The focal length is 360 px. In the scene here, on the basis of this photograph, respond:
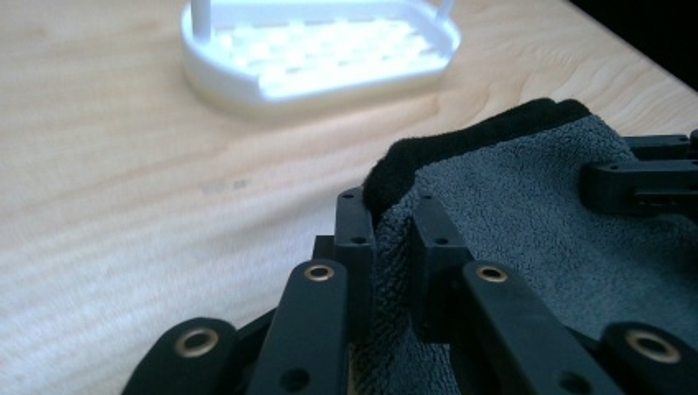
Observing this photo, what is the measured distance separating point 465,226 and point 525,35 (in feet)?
0.918

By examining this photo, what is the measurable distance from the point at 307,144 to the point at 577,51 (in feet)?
1.034

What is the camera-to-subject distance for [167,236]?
125 mm

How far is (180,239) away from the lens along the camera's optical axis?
12.6 cm

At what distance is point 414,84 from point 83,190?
0.176m

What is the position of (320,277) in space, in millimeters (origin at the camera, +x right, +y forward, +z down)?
(-5, 72, 16)

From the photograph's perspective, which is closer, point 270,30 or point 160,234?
point 160,234

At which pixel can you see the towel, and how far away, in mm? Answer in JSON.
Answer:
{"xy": [535, 223], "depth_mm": 154}

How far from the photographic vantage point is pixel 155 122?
0.502ft

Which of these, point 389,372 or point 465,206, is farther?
point 465,206

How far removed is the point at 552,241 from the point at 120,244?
0.170 meters

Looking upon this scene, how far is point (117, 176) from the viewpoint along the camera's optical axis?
0.438 ft

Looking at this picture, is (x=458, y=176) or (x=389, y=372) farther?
(x=458, y=176)

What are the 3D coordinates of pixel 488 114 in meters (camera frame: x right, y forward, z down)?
(0.091, 0.231, -0.054)

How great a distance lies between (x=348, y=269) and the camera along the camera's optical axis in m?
0.078

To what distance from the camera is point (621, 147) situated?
0.149 meters

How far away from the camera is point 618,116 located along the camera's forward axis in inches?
11.18

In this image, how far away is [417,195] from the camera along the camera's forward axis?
0.104 m
